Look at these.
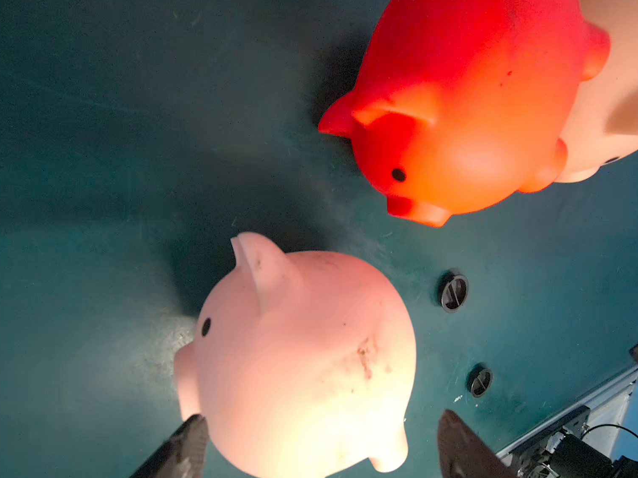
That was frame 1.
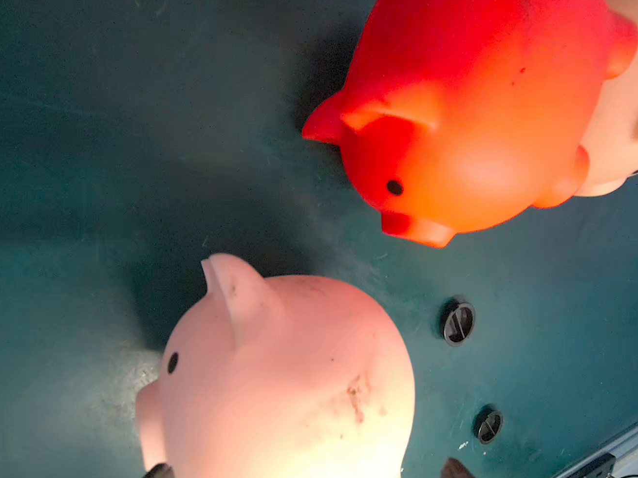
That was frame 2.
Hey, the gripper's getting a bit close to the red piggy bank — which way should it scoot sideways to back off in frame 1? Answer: left
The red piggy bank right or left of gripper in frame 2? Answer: right
